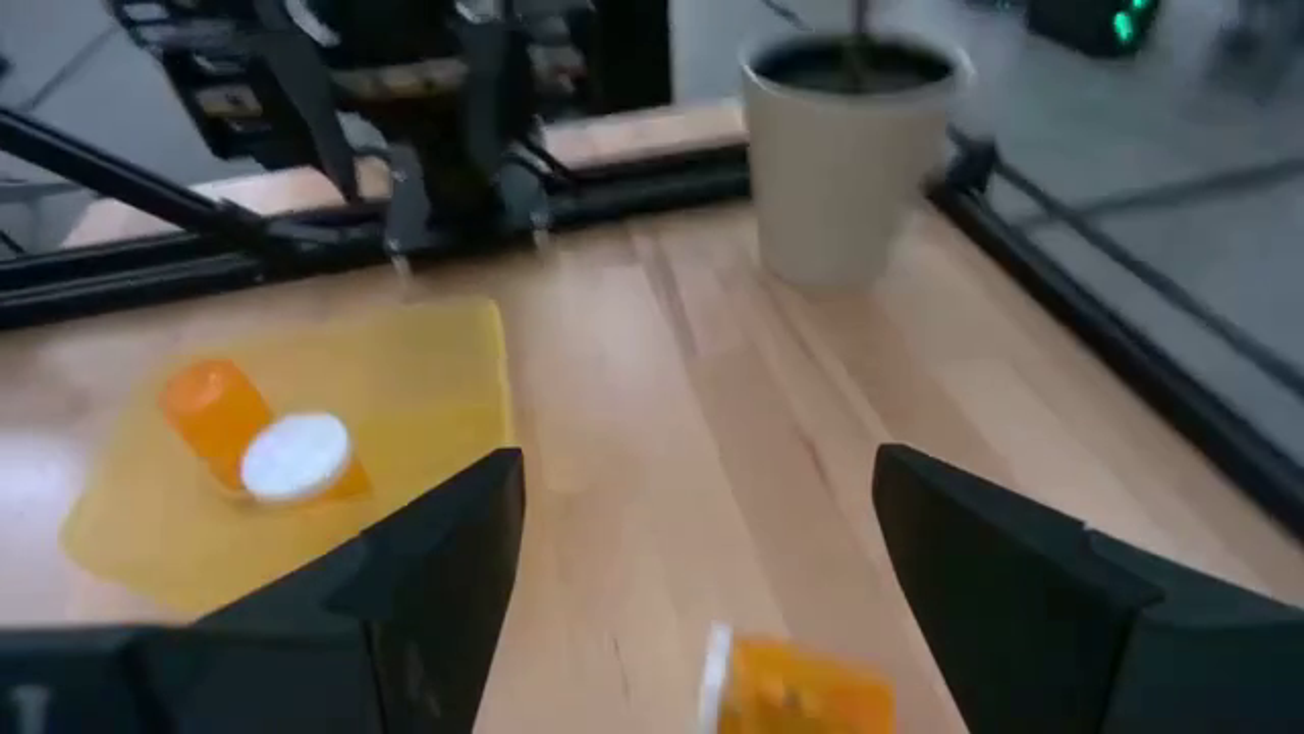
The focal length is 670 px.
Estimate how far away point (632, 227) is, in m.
0.526
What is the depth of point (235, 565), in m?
0.317
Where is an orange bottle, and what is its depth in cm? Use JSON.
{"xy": [214, 408], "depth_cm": 32.1}
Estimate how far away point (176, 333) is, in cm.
46.0
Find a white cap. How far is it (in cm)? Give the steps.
Position in the image: (300, 449)
Edge pixels: (244, 462), (349, 454)
Size in the image = √((349 - 244)² + (462 - 454)²) = 105 px
Real size ≈ 4.9 cm
Distance from the camera = focal length × real size / size in the image = 670 × 4.9 / 105 = 31.3 cm
